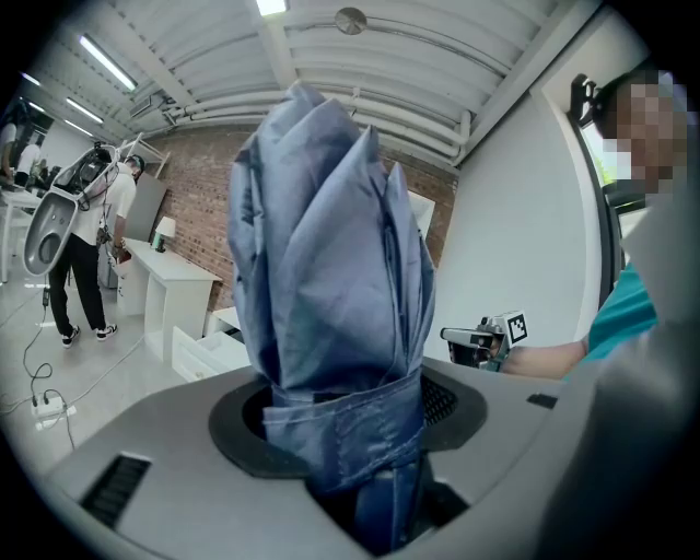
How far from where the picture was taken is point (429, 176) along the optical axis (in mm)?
1412

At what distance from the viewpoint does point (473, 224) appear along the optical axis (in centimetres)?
106.2

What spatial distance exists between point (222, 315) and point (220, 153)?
202.2 cm

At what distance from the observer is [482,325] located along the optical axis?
1.012ft

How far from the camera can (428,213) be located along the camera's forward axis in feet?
3.68

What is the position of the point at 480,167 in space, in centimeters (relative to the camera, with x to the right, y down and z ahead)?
(115.7, -96.9, 105.8)

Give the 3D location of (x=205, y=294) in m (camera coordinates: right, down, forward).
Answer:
(-1.292, 0.151, 1.208)

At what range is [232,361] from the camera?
28.26 inches

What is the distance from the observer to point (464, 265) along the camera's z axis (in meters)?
1.05

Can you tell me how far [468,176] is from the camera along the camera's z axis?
1228 millimetres

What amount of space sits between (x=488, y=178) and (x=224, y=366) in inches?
76.75

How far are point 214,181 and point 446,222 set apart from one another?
2508 mm

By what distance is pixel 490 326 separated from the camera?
0.913 ft

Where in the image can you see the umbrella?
(329,263)

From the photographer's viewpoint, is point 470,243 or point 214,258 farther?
point 214,258

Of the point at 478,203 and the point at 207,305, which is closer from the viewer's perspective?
the point at 478,203

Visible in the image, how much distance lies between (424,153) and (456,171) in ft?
1.34

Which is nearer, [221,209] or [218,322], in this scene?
[218,322]
